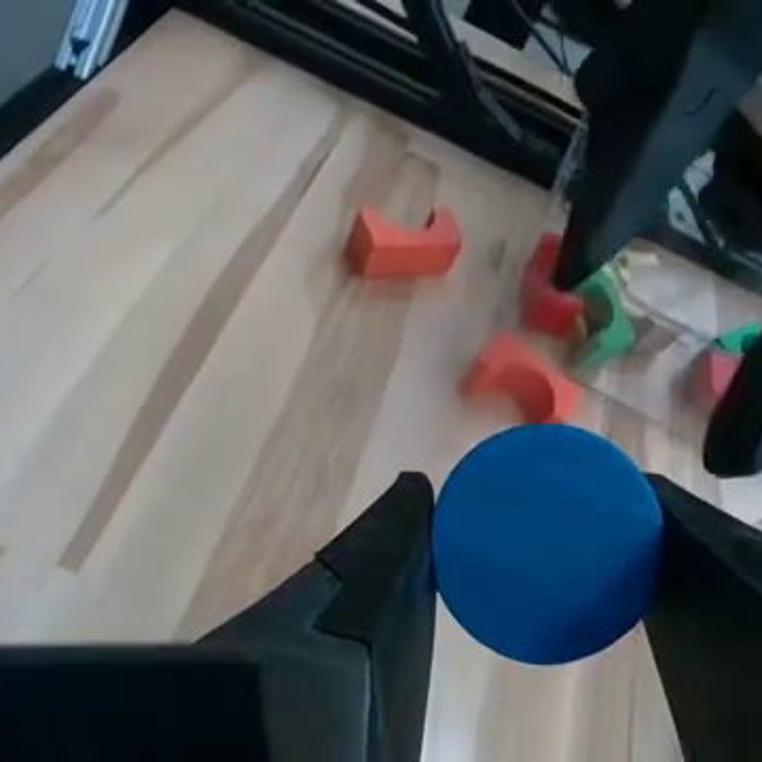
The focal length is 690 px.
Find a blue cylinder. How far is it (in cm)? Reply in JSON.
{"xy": [547, 538], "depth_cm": 8.7}
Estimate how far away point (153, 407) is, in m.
0.32
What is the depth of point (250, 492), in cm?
31.3
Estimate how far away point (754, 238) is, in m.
0.19
